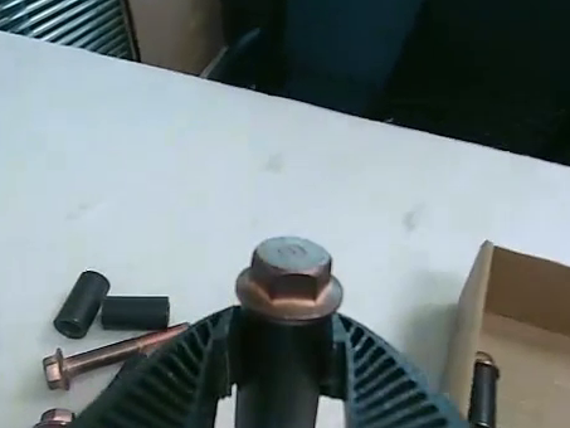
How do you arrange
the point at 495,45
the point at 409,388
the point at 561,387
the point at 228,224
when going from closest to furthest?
the point at 409,388
the point at 561,387
the point at 228,224
the point at 495,45

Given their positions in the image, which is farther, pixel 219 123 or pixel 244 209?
pixel 219 123

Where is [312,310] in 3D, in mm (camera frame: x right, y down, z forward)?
(6, 20, 116)

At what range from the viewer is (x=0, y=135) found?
0.45 meters

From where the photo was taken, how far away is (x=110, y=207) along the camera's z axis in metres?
0.39

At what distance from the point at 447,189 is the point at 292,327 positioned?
1.105ft

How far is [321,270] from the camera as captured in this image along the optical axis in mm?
117

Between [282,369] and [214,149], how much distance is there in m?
0.34

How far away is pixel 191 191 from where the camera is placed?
407 mm

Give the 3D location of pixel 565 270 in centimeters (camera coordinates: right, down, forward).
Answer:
(15.1, 3.0, 30.1)

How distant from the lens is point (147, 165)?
1.404 feet

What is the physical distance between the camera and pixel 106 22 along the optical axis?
4.955 ft

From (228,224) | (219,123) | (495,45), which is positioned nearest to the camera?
(228,224)

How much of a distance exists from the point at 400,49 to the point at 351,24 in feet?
0.25

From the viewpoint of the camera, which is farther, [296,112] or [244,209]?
[296,112]

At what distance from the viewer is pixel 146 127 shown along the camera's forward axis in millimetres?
467

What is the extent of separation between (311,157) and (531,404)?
0.780 ft

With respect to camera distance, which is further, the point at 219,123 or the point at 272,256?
the point at 219,123

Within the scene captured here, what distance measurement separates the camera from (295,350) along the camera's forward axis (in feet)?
0.39

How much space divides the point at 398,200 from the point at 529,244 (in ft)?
0.31

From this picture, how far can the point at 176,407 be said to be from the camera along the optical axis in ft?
0.32

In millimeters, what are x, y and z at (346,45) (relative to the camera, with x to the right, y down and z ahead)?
(75, -204, 695)

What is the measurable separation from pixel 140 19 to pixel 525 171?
144.1 cm
